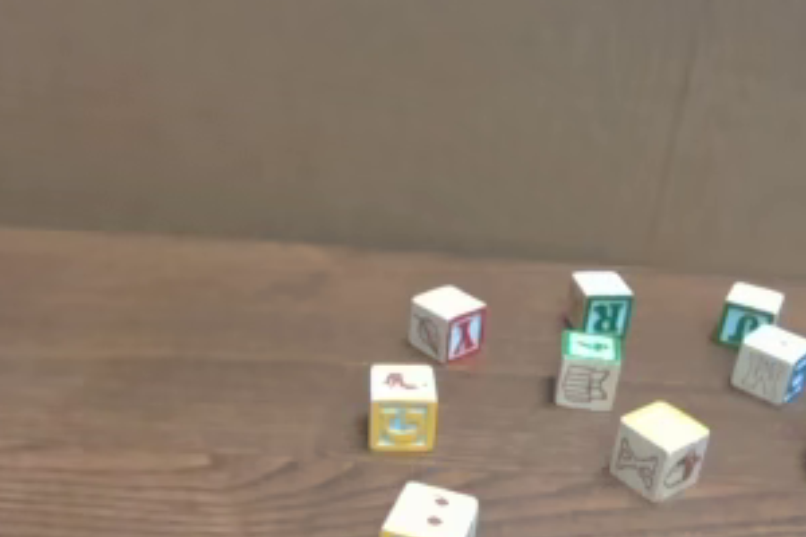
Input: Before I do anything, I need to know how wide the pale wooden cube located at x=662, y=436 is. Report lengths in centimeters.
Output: Around 3.9 centimeters, I'd say.
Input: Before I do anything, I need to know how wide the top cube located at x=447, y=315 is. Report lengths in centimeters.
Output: Around 4.2 centimeters, I'd say.
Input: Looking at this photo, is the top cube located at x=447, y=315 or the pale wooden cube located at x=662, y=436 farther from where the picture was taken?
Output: The top cube is further.
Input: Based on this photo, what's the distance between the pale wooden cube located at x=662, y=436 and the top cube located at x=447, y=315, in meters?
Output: They're about 0.142 meters apart.
